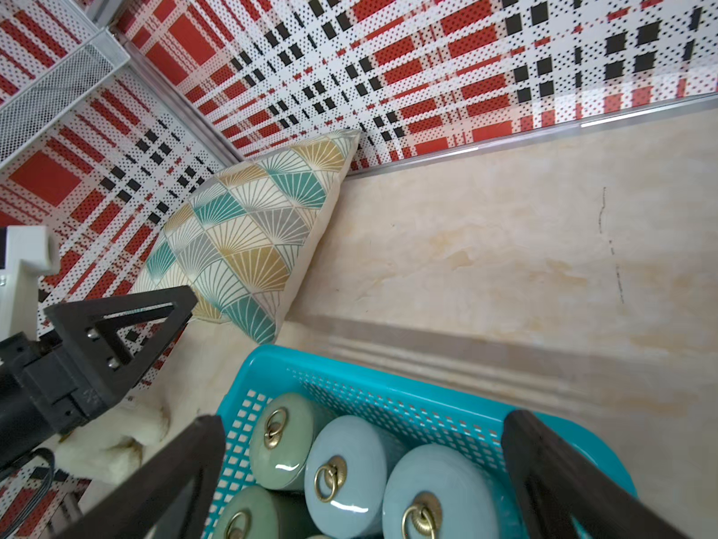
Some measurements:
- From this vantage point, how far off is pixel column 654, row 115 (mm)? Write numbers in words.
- Three hundred ninety-two millimetres
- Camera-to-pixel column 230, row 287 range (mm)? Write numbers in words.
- Four hundred twenty-three millimetres
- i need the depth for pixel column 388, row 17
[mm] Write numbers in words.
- Four hundred forty-three millimetres
